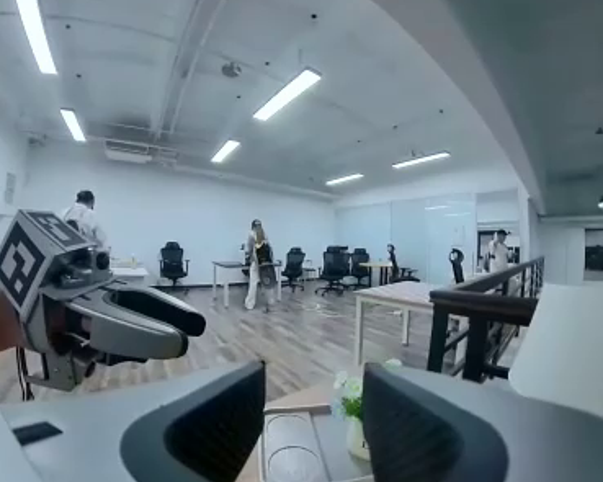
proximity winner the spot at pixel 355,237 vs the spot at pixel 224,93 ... spot at pixel 224,93
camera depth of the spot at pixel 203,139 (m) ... 5.02
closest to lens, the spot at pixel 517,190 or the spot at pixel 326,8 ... spot at pixel 326,8
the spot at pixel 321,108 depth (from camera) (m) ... 3.96
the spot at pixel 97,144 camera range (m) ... 4.24
